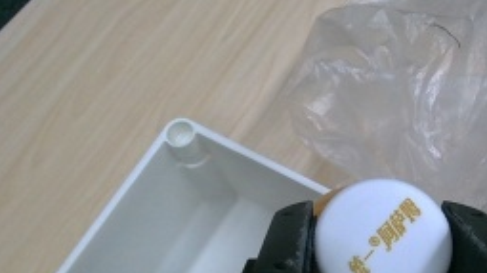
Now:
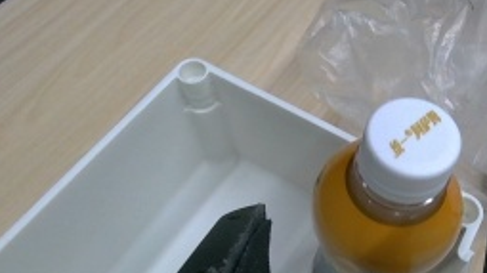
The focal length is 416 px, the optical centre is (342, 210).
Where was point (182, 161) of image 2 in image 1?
[181, 207]
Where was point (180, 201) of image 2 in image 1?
[183, 242]
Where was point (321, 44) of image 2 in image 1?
[305, 93]
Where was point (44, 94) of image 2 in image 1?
[47, 137]
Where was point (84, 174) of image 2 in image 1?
[88, 248]
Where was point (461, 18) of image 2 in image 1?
[447, 59]
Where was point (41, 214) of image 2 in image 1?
out of view
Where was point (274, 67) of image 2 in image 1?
[266, 92]
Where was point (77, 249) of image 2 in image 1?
out of view
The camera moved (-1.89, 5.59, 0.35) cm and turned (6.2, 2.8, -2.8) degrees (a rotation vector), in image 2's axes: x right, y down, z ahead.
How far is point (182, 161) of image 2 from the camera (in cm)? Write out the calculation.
Same point in image 1: (181, 207)
Lens distortion: small
Without the rotation = (181, 207) rotated by (-6.2, -2.8, 2.8) degrees = (156, 244)
Parallax in y = 244 − 161 = 83 px
Pixels from centre = 244 − 210 = 34 px
Depth = (focal length × move down − pixels from centre × move ahead) / parallax = (416 × 5.59 − 34 × 0.35) / 83 = (2325.44 − 11.9) / 83 = 2313.54 / 83 = 27.9 cm
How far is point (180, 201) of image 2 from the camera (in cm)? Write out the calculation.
Same point in image 1: (183, 242)
Lens distortion: small
Without the rotation = (183, 242) rotated by (-6.2, -2.8, 2.8) degrees = (154, 280)
Parallax in y = 280 − 201 = 79 px
Pixels from centre = 280 − 210 = 70 px
Depth = (focal length × move down − pixels from centre × move ahead) / parallax = (416 × 5.59 − 70 × 0.35) / 79 = (2325.44 − 24.5) / 79 = 2300.94 / 79 = 29.1 cm
